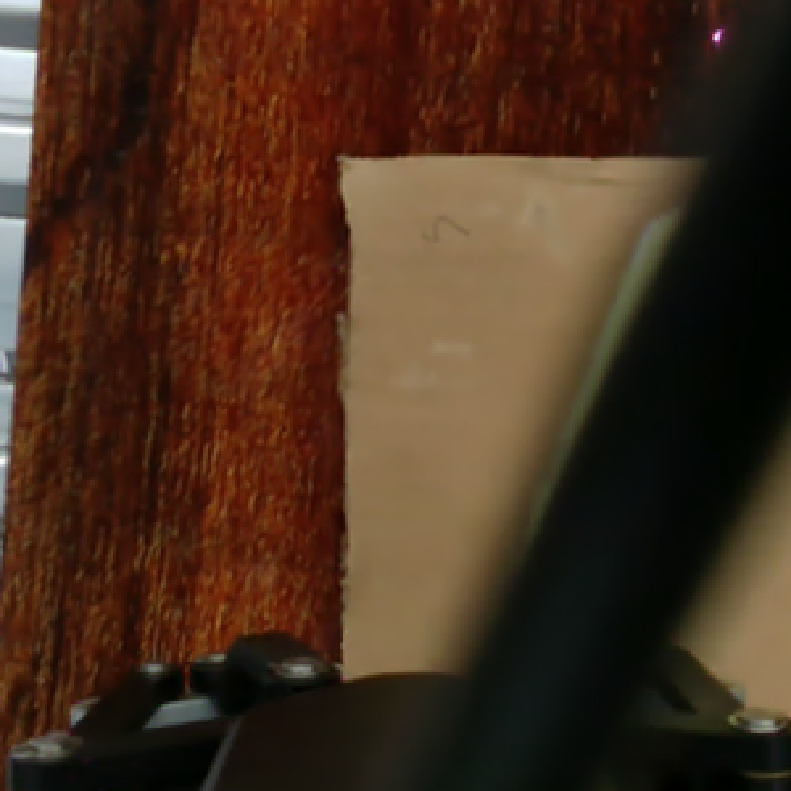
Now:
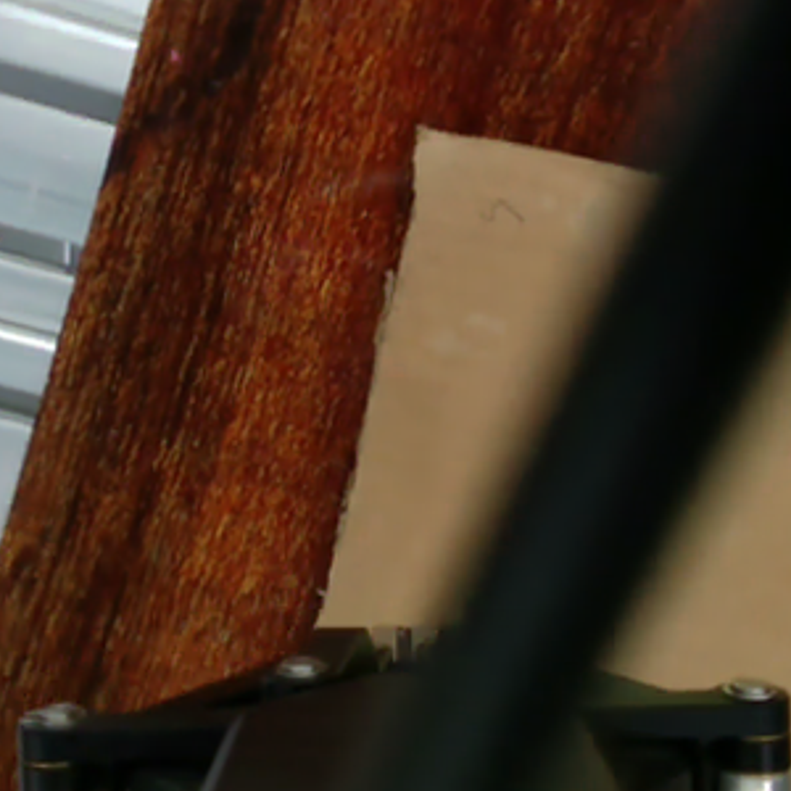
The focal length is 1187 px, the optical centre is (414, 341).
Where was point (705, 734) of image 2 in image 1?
moved
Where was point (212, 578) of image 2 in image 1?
hidden
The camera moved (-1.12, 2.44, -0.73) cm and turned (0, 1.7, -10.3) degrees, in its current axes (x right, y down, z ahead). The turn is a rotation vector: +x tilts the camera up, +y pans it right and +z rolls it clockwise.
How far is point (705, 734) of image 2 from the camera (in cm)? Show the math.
Same point in image 1: it moved, so can't triangulate
Depth by eye ~ 13.0 cm
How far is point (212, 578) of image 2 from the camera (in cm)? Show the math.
Same point in image 1: hidden, so can't triangulate
Depth by eye ~ 28.3 cm
